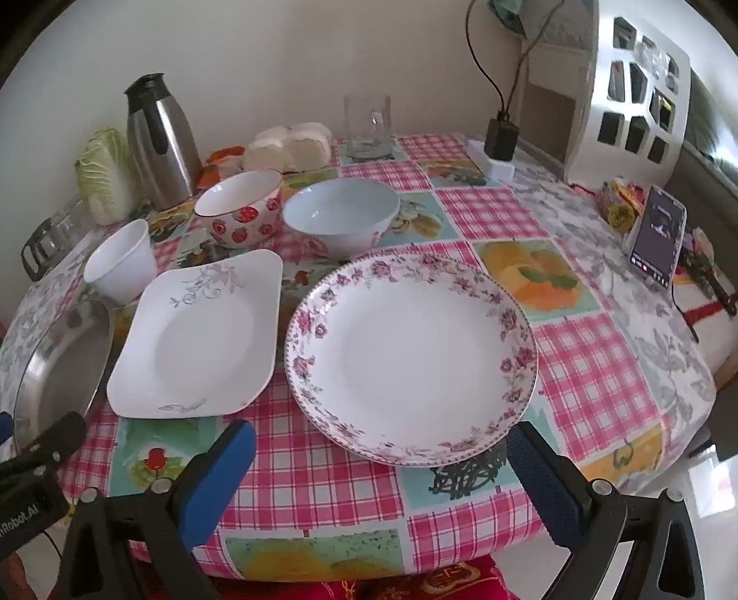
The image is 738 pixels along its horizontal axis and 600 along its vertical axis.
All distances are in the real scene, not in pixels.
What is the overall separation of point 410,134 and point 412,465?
2.064 ft

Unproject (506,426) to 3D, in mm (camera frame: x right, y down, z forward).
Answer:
(81, 73, 153)

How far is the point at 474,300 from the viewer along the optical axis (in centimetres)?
24.4

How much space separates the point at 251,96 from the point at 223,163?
0.206 m

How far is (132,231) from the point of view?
12.48 inches

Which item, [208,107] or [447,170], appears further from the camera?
[208,107]

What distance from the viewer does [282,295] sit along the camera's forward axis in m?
0.277

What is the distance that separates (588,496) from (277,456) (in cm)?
18.2

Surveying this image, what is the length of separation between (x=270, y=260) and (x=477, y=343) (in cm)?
19.6

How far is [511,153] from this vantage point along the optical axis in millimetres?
410

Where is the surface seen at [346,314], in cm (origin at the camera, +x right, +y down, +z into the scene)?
(-1.8, 1.2, 24.6)

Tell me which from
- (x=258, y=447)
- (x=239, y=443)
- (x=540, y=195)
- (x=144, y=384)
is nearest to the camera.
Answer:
(x=239, y=443)

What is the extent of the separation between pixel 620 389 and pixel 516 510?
146 mm

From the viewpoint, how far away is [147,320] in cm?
24.5

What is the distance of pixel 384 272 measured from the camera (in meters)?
0.264

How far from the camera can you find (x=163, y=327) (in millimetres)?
252

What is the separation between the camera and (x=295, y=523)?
5.60 inches

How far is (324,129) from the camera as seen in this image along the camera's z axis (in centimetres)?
46.7

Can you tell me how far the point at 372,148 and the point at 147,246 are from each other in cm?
38.9

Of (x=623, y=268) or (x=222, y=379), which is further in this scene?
(x=623, y=268)

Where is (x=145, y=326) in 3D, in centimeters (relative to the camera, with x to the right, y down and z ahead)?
(-22.4, 1.9, 24.1)

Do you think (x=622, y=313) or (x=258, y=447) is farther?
(x=622, y=313)

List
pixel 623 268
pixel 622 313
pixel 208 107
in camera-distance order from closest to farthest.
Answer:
pixel 622 313, pixel 623 268, pixel 208 107
